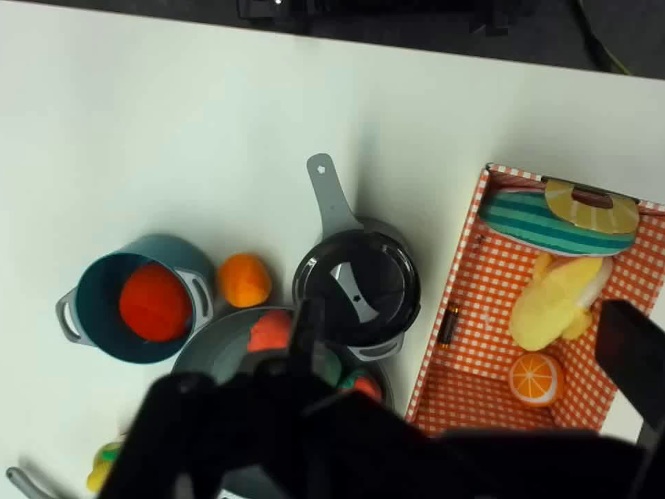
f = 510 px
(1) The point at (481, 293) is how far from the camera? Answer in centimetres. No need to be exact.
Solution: 53
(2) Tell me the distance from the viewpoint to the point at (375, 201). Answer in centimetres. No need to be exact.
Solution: 52
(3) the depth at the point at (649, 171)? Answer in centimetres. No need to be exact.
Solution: 49
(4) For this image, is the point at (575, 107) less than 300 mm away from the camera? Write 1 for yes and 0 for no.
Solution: 0
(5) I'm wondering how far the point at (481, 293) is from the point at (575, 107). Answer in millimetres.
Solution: 205
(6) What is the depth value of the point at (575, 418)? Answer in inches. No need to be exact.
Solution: 19
